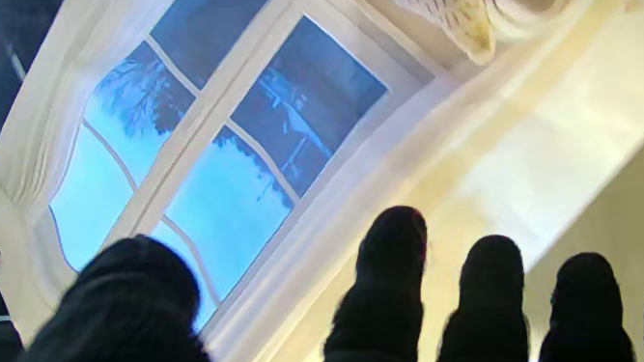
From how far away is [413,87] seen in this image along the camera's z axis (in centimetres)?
74.9

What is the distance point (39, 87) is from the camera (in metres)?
1.22

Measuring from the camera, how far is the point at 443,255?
693mm

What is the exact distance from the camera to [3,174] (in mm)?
1239

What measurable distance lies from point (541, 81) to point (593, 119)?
0.299ft

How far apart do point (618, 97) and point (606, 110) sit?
21 millimetres

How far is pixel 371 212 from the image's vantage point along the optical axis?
0.74 meters

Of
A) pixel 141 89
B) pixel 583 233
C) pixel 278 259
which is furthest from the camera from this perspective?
pixel 141 89

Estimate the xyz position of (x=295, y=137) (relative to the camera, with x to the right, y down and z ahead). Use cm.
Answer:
(-3.3, -6.5, 83.5)

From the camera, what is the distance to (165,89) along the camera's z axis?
3.301 feet

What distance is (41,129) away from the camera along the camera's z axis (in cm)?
118.6

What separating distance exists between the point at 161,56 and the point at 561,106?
703 millimetres

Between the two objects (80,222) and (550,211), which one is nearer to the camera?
(550,211)

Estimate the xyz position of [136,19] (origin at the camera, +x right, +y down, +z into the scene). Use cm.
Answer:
(-32.6, -29.1, 108.5)

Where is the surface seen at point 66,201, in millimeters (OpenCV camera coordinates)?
(-460, 42, 1103)

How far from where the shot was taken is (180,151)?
95.8 cm

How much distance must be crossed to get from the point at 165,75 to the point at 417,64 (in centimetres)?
47.3

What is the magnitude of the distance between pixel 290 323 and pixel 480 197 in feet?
1.07

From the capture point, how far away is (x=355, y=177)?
0.76 meters

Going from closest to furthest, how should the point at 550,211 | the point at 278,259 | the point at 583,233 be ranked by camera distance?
the point at 583,233 → the point at 550,211 → the point at 278,259

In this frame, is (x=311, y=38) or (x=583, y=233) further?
(x=311, y=38)

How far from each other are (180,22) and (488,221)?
2.174ft

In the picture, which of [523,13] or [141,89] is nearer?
[523,13]
